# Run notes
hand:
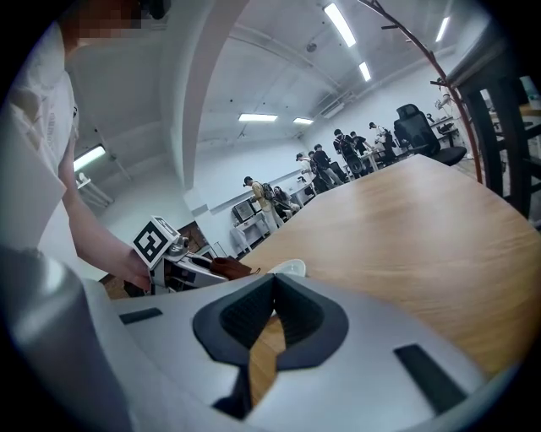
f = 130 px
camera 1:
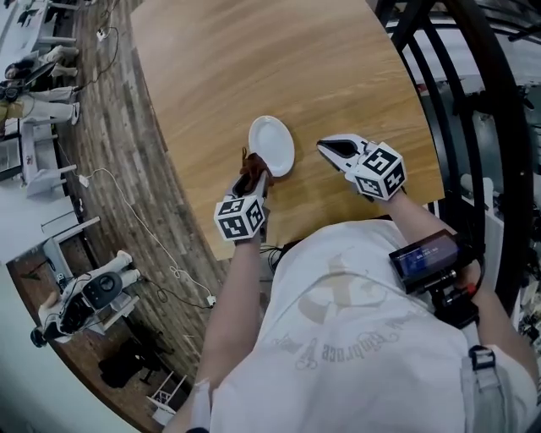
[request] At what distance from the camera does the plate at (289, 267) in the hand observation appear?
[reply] That's 0.28m.
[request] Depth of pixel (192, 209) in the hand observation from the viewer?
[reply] Somewhere near 2.53m.
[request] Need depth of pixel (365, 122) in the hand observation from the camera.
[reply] Depth: 3.16m.
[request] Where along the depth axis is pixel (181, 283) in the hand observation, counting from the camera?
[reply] The depth is 0.19m.
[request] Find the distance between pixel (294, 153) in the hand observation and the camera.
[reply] Somewhere near 4.76m.
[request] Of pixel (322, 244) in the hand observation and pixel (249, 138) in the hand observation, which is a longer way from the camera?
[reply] Pixel (249, 138) in the hand observation, I'd say.
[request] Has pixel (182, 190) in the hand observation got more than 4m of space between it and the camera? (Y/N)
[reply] N.
